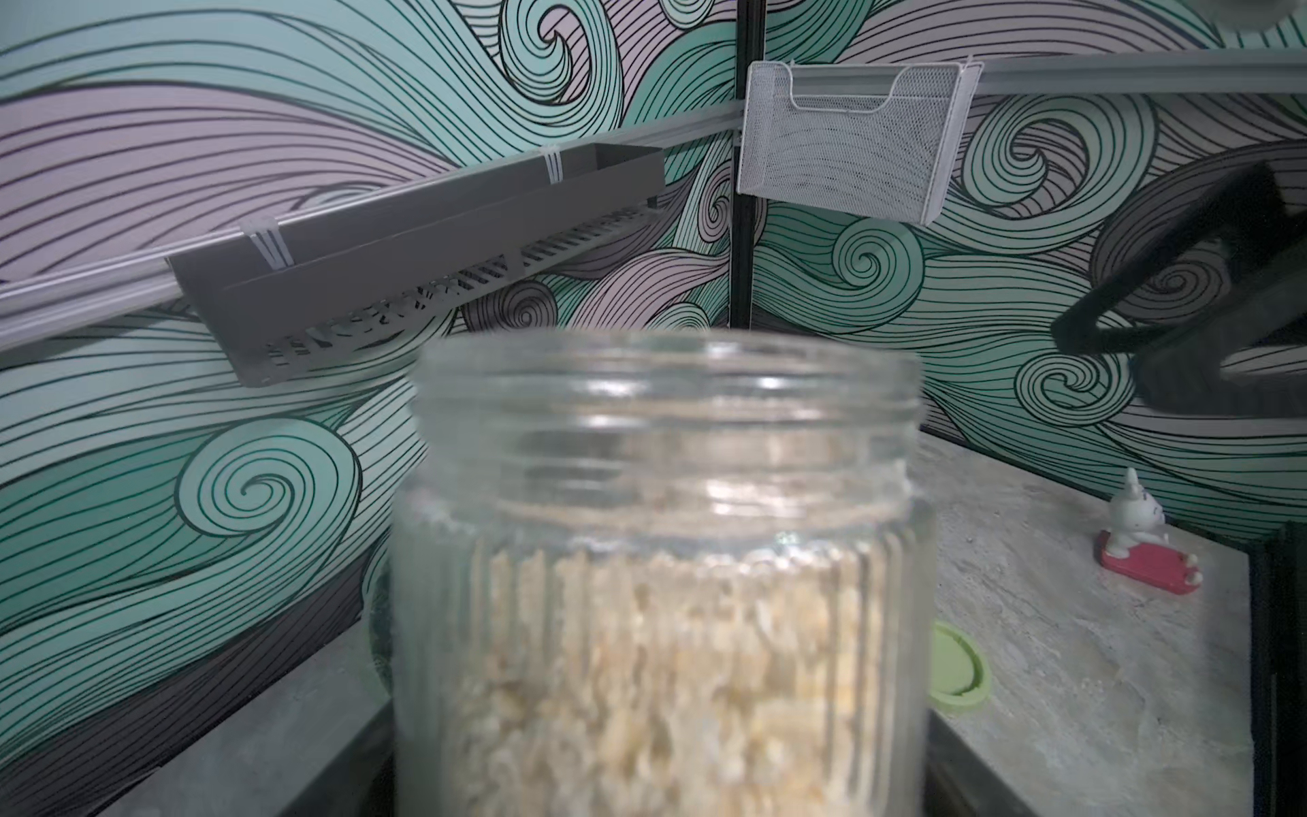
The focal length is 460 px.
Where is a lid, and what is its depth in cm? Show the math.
Location: (960, 668)
Endpoints: (958, 712), (962, 632)
Size in pixels = √((962 − 958)² + (712 − 632)²) = 80 px
True size ≈ 7.1 cm
Distance = focal length × true size / size in pixels = 460 × 7.1 / 80 = 40.8 cm
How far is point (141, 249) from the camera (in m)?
0.336
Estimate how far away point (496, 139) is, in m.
0.481
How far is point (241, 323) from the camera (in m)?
0.272
